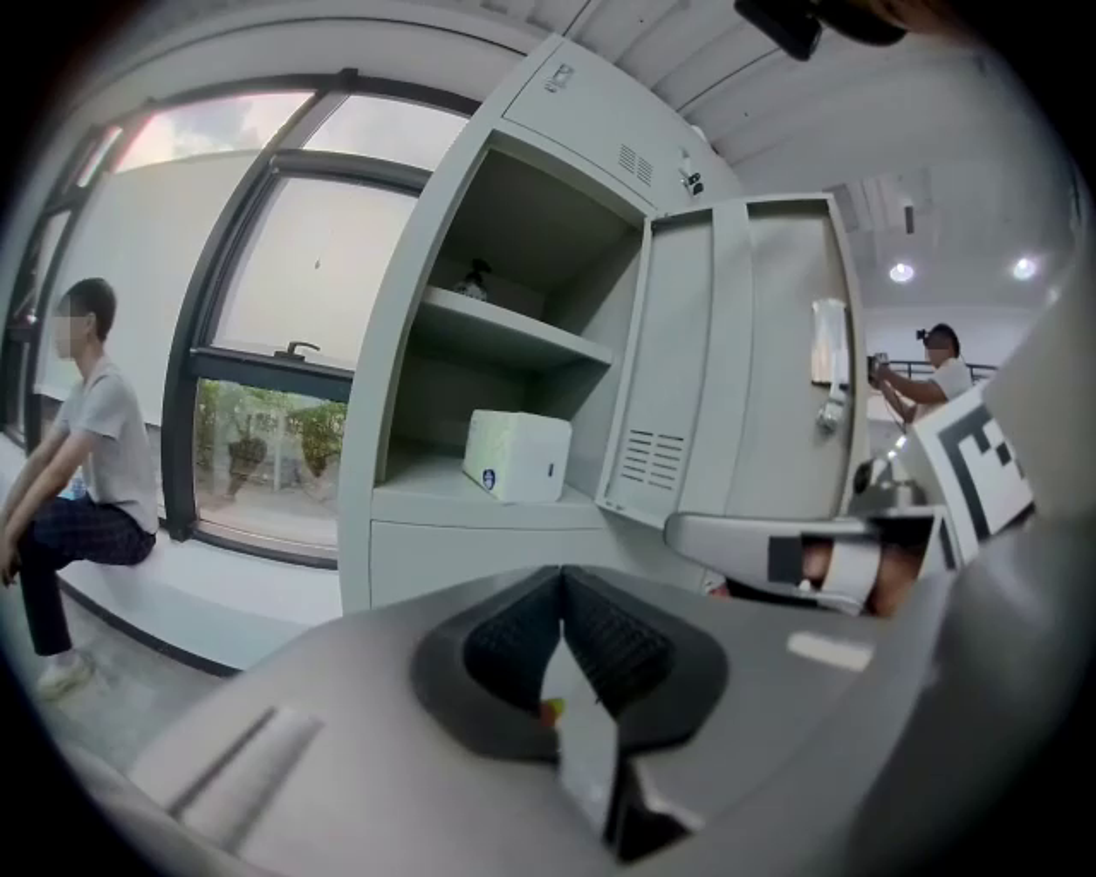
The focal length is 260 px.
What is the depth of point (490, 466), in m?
0.266
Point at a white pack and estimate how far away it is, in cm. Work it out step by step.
Pixel: (518, 454)
Opposite edges: (508, 502), (523, 414)
Size in pixels = sqrt((523 - 508)**2 + (502 - 414)**2) = 89 px
Actual size ~ 8.8 cm
Distance from the camera = focal length * actual size / size in pixels = 260 * 8.8 / 89 = 25.7 cm
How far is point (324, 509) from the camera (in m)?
0.787
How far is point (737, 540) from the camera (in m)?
0.091
